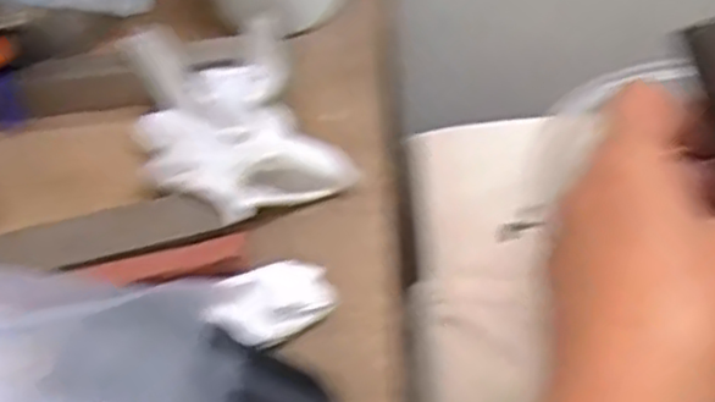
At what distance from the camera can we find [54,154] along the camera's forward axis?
0.419 meters

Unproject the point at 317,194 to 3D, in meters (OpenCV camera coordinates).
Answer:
(-0.018, -0.003, 0.377)

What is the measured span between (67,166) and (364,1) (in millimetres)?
190

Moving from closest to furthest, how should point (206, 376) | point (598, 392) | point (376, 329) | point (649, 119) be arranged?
1. point (598, 392)
2. point (649, 119)
3. point (206, 376)
4. point (376, 329)

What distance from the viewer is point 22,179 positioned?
405 millimetres

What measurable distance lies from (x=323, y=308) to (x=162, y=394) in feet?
0.236

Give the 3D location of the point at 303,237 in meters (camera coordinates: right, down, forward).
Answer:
(-0.024, 0.016, 0.379)

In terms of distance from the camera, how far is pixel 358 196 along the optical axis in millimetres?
392

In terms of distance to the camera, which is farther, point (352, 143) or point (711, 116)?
point (352, 143)

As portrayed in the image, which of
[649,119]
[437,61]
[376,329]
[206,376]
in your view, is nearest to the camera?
[649,119]

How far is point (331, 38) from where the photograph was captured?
1.524ft

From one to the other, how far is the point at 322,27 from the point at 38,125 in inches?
6.20

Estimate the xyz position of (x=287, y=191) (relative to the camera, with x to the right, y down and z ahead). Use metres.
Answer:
(-0.031, -0.004, 0.370)

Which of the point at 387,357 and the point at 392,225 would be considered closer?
the point at 387,357

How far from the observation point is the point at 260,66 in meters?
0.415

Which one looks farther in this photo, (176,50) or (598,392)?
(176,50)

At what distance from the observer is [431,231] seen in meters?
0.427

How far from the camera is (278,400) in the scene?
0.319 m

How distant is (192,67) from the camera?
0.420 metres

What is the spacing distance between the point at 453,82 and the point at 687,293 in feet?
1.150

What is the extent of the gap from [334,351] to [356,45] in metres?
0.197

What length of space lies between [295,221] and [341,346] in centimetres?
6.8

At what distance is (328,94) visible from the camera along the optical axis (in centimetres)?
43.9
